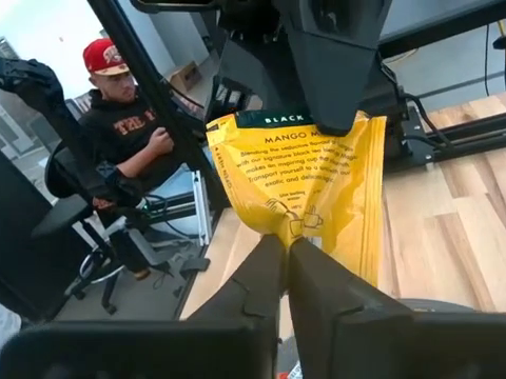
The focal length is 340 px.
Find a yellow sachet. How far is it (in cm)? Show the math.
Position in the image: (302, 175)
Opposite edges: (227, 193), (381, 199)
Apparent size = sqrt((381 - 227)**2 + (199 - 193)**2) = 154 px
True size ~ 5.5 cm
Depth = focal length * true size / apparent size = 340 * 5.5 / 154 = 12.1 cm
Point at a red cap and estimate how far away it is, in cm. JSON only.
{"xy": [102, 59], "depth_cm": 122.7}
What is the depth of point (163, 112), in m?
0.624
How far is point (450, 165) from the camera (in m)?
0.560
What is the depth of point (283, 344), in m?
0.428
